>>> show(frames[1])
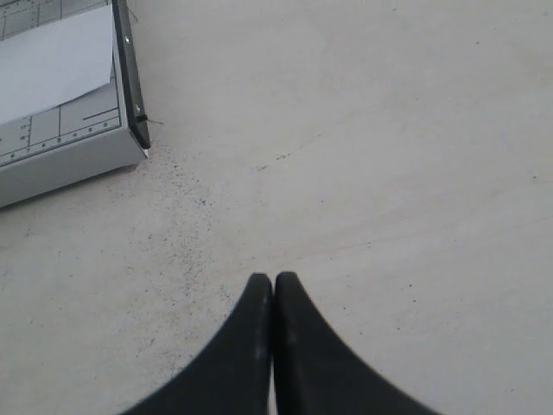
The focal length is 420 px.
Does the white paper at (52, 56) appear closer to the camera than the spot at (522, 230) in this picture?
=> no
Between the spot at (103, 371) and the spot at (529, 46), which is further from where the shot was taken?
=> the spot at (529, 46)
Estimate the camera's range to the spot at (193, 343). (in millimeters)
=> about 219 mm
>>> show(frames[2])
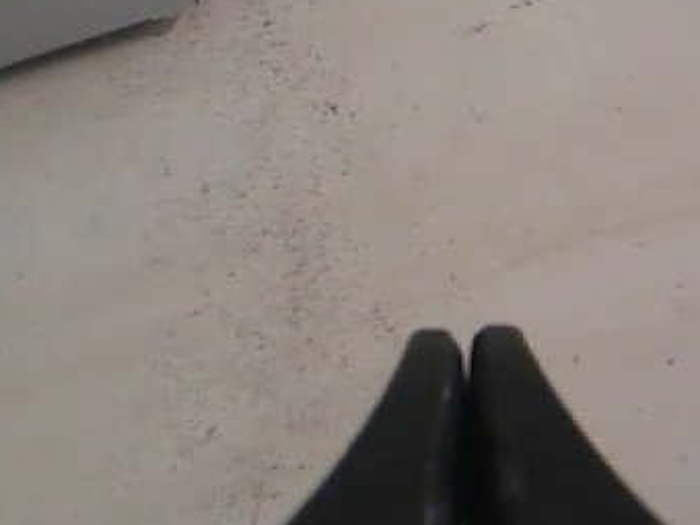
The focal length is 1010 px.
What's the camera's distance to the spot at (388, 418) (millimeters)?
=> about 96 mm
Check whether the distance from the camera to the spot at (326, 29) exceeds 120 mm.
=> yes
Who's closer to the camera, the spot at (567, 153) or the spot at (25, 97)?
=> the spot at (567, 153)
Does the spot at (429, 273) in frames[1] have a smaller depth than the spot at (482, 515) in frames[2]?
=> no
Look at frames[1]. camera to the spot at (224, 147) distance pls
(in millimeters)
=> about 290 mm
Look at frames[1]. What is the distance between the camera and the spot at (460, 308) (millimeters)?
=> about 204 mm
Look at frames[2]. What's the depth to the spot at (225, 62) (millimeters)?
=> about 282 mm
